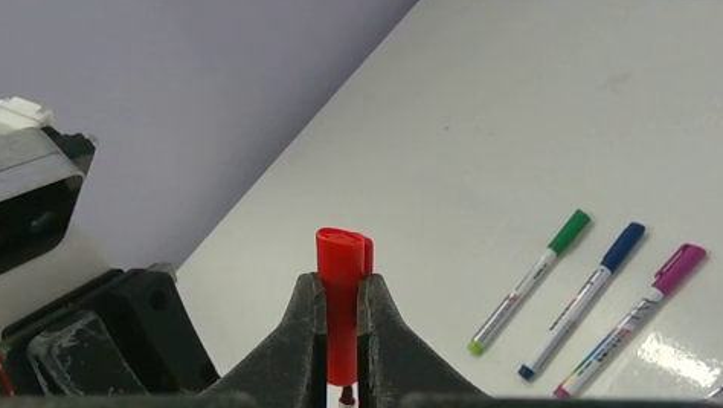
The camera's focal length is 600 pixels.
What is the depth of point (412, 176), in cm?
62.7
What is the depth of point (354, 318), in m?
0.122
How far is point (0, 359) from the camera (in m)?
0.180
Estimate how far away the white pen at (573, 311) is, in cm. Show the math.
True span: about 14.1 cm
Endpoints: (524, 377), (640, 223)
Span in the image = sqrt((640 - 524)^2 + (377 - 223)^2) = 193 px
Depth = focal length * true span / span in the image = 600 * 14.1 / 193 = 43.8 cm
